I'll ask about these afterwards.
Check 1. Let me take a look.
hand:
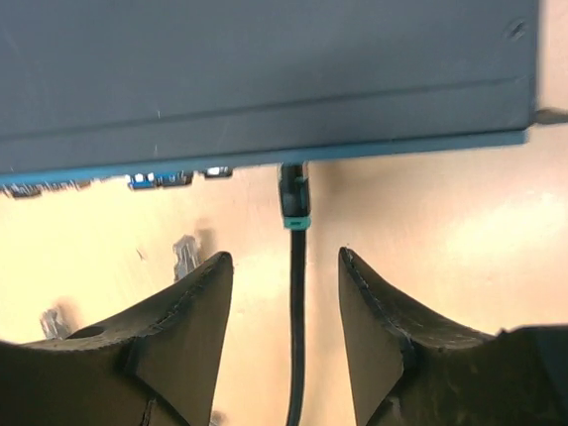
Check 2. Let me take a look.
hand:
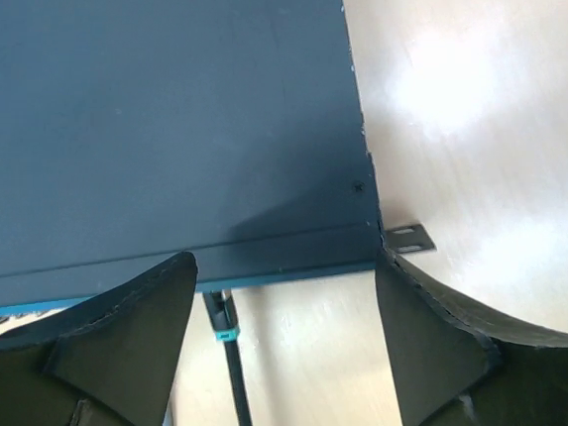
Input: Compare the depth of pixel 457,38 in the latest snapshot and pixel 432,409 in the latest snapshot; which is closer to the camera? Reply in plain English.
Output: Pixel 432,409 in the latest snapshot is the nearer one.
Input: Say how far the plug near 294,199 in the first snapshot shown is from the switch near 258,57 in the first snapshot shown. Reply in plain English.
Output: ~2.1 inches
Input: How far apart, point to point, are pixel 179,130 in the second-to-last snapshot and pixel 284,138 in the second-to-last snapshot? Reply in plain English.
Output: Around 1.7 inches, point to point.
